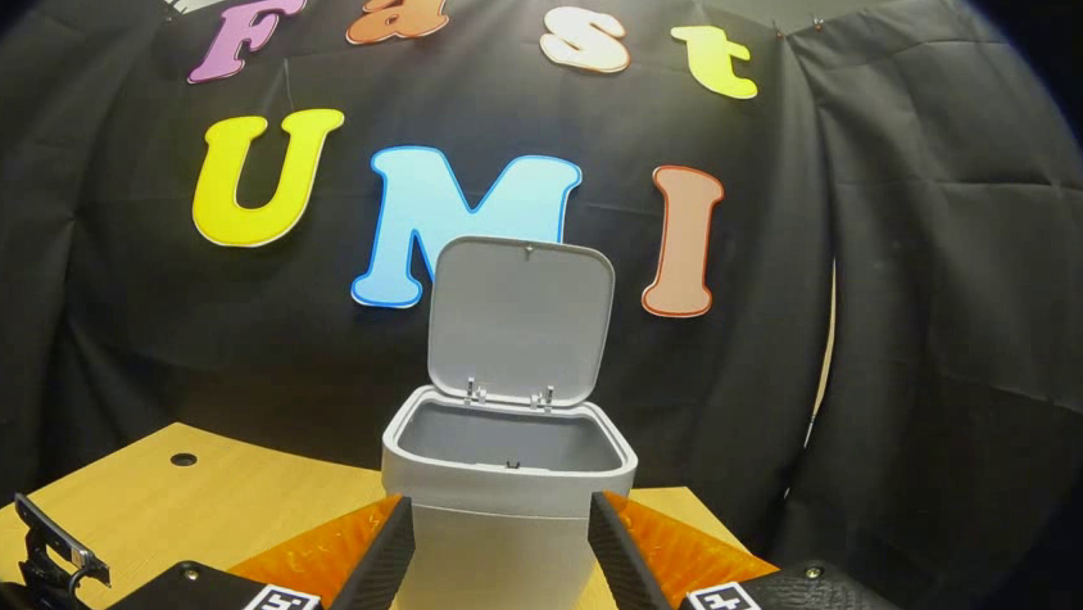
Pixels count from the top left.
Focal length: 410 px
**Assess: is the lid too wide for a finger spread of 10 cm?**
yes

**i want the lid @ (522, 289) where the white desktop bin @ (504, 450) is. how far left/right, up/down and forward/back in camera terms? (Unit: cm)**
left 1.8 cm / down 20.4 cm / forward 2.6 cm

